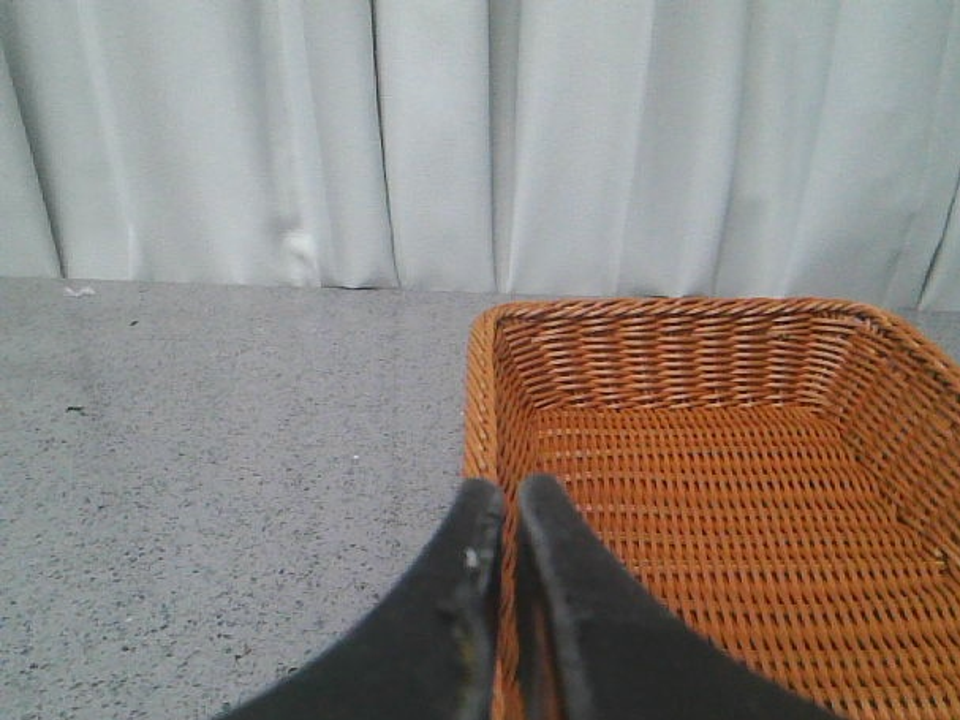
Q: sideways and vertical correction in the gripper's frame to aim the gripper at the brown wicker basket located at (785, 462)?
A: right by 14.9 centimetres, down by 12.7 centimetres
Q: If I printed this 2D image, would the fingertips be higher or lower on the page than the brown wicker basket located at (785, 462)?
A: lower
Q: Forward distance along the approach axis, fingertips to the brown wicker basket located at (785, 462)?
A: 26.3 centimetres
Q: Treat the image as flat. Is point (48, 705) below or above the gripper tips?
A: below
